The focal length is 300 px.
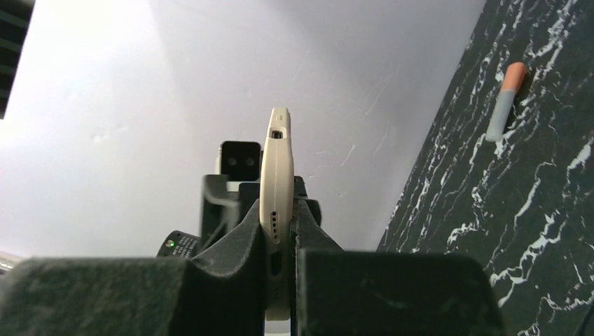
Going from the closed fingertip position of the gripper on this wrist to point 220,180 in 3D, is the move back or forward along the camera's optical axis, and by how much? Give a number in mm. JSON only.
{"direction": "forward", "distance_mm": 117}

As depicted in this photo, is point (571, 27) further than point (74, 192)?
No

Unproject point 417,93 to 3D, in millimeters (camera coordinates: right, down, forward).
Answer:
(278, -181, 704)

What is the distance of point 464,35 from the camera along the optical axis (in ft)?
2.270

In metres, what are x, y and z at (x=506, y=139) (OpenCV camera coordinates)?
(0.290, -0.044, 0.419)

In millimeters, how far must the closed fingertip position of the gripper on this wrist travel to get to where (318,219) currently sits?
40

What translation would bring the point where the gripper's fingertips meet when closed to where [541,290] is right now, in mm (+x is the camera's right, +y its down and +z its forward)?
(243, 97, 140)

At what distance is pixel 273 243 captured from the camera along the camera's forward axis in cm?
10.6

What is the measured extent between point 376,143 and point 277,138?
0.623 metres

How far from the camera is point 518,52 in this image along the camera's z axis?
466mm

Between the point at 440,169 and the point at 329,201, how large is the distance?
10.36 inches

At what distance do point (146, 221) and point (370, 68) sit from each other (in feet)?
2.092

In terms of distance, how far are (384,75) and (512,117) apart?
328 millimetres

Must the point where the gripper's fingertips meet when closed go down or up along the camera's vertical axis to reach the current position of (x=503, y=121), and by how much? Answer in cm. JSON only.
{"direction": "up", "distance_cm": 8.8}

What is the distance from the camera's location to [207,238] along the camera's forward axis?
0.768 feet

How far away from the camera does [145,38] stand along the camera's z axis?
26.46 inches

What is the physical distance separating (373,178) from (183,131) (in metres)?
0.460

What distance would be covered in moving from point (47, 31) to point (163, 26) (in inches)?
9.93

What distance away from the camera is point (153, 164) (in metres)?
0.706

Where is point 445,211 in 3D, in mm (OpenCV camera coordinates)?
(244, 66, 497)

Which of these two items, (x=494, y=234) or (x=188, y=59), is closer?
(x=494, y=234)

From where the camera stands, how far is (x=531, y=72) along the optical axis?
0.421 metres

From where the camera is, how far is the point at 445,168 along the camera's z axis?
0.549 m

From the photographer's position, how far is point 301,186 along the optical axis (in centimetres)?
28.5

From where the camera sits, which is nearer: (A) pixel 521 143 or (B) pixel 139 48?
(A) pixel 521 143
